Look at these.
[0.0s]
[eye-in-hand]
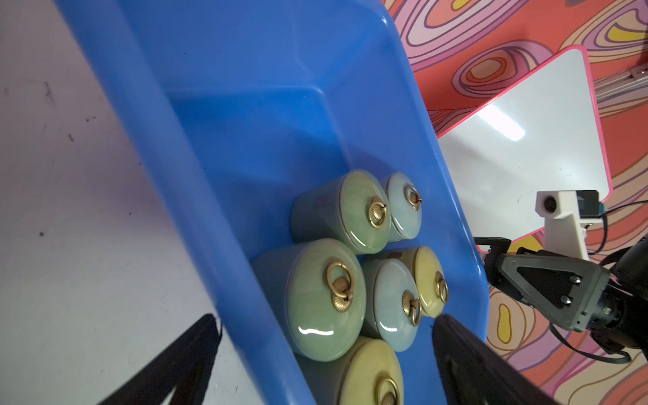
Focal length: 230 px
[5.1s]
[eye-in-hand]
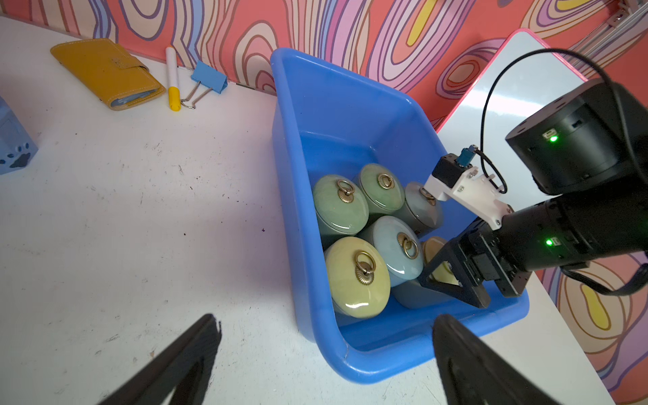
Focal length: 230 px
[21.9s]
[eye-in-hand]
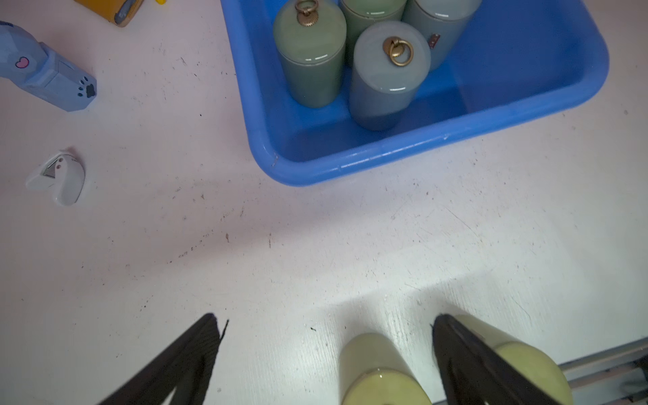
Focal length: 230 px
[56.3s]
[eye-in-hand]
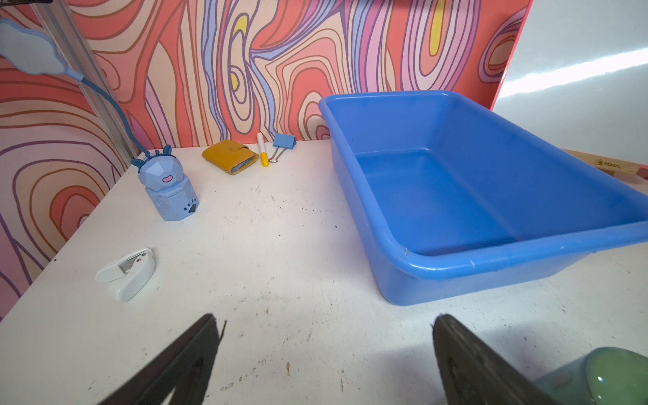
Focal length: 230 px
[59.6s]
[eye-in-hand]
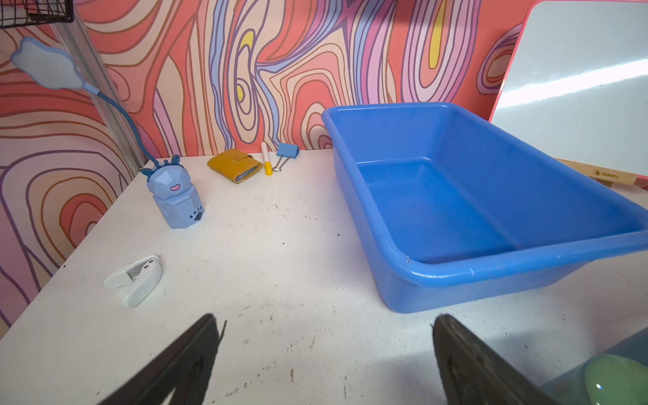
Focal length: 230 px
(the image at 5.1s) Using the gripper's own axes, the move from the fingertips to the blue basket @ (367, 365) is 30 millimeters to the right, 82 millimeters down and 31 millimeters forward.
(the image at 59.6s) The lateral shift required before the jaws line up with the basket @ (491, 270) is 139 millimeters to the right.
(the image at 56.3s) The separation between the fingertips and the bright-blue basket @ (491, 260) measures 161 millimeters.
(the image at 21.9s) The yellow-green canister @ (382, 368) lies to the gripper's right.
